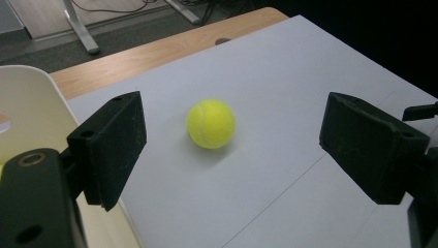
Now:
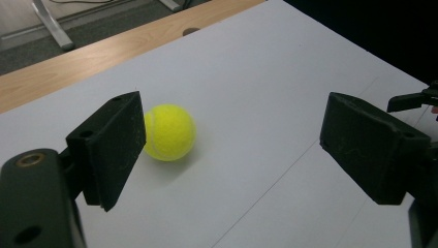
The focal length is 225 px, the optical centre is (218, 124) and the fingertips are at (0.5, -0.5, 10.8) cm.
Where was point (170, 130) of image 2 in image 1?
[217, 120]
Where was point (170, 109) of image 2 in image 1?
[217, 102]
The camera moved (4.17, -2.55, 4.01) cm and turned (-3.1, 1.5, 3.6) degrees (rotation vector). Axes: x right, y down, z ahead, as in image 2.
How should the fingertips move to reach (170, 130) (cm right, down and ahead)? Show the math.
In image 1: (217, 120)
Lens distortion: small
Corrected for the turn = (217, 120) rotated by (3.1, -1.5, -3.6) degrees = (210, 108)
Parallax in x = 210 - 170 = 40 px
Pixels from centre = 210 - 218 = -8 px
Depth = (focal length · move right - pixels from centre · move ahead) / parallax = (225 · 4.17 - (-8) · 4.01) / 40 = (938.25 - (-32.08)) / 40 = 970.33 / 40 = 24.3 cm
Right of the camera = (x - centre x) · depth / focal length = (170 - 218) · 24.3 / 225 = -5.2 cm
Down from the camera = (y - centre y) · depth / focal length = (130 - 124) · 24.3 / 225 = 0.6 cm
From the fingertips = (right, down, depth) - fingertips = (-5.2, 0.6, 24.3) - (0.5, -0.5, 10.8) = (-5.7, 1.1, 13.5) cm
Would closing now pinch that exact spot? no
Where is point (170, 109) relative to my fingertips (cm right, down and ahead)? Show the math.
In image 1: (217, 102)
Lens distortion: small
Corrected for the turn = (217, 102) rotated by (3.1, -1.5, -3.6) degrees = (209, 90)
Parallax in x = 209 - 170 = 39 px
Pixels from centre = 209 - 218 = -9 px
Depth = (focal length · move right - pixels from centre · move ahead) / parallax = (225 · 4.17 - (-9) · 4.01) / 39 = (938.25 - (-36.09)) / 39 = 974.34 / 39 = 25.0 cm
Right of the camera = (x - centre x) · depth / focal length = (170 - 218) · 25.0 / 225 = -5.3 cm
Down from the camera = (y - centre y) · depth / focal length = (109 - 124) · 25.0 / 225 = -1.7 cm
From the fingertips = (right, down, depth) - fingertips = (-5.3, -1.7, 25.0) - (0.5, -0.5, 10.8) = (-5.8, -1.2, 14.2) cm
Would closing now pinch that exact spot? no
